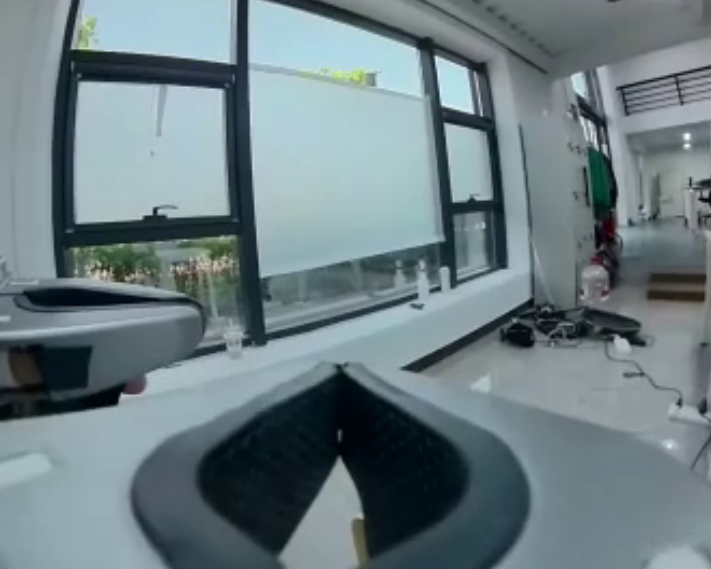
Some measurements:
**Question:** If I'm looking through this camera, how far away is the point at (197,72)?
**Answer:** 1.33 m

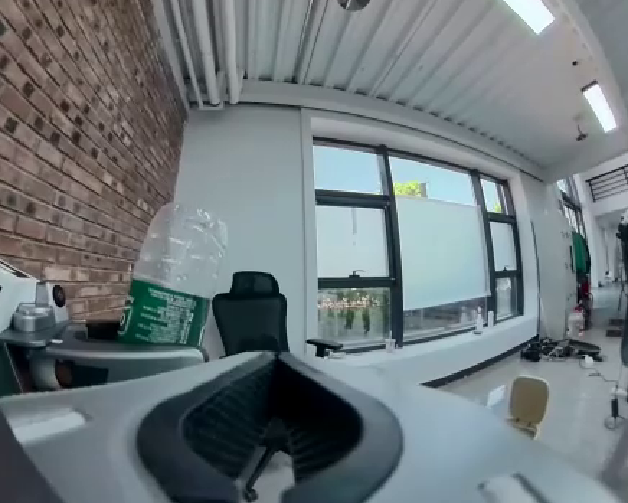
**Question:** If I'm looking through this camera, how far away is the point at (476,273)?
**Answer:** 2.63 m

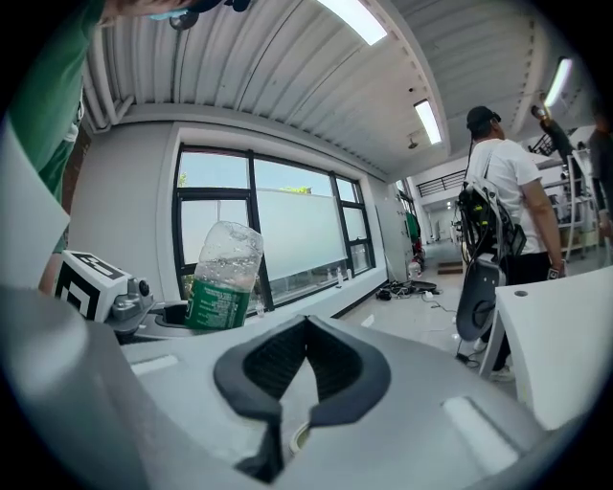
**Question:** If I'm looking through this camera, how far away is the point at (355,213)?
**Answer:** 3.10 m

